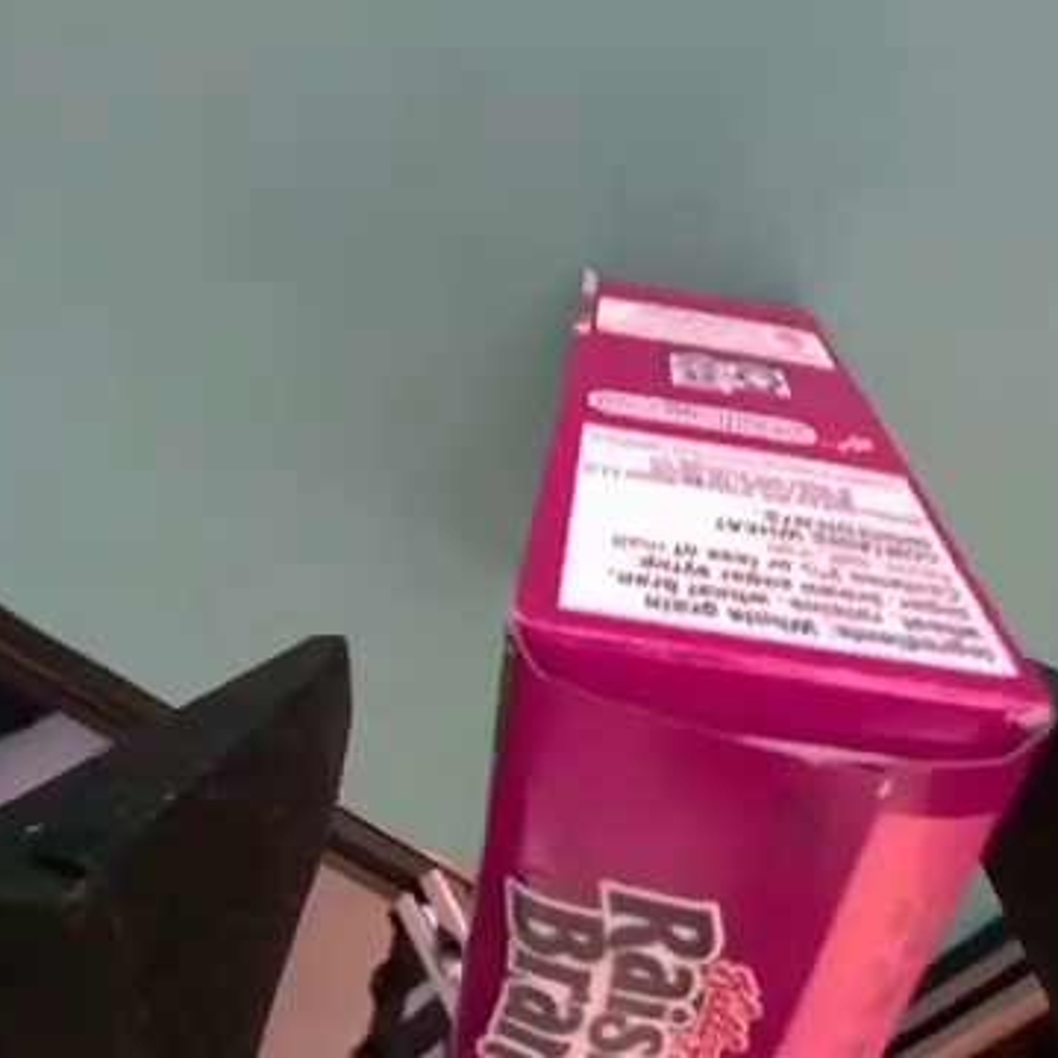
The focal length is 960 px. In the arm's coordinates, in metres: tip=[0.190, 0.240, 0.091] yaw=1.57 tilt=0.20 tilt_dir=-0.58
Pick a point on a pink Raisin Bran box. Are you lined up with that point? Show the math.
Pink Raisin Bran box: at (742, 692)
Where the gripper would land: (665, 691)
Error right in the image: about 0.005 m
Error up in the image: about 0.025 m
Image right, in the arm's axes = (cos(yaw), sin(yaw)) = (cos(1.57), sin(1.57)) = (0.001, 1.000)
Image up, in the arm's axes = (-sin(yaw), cos(yaw)) = (-1.000, 0.001)
Move = error right * image right + error up * image up = 0.005 * (0.001, 1.000) + 0.025 * (-1.000, 0.001) = (-0.025, 0.005) m
New position = tip + move = (0.190, 0.240) + (-0.025, 0.005) = (0.165, 0.245) m
Distance to move = sqrt((-0.025)^2 + 0.005^2) = 0.025 m
Lined up (within 0.02 m)? 0.025 >= 0.02, so no
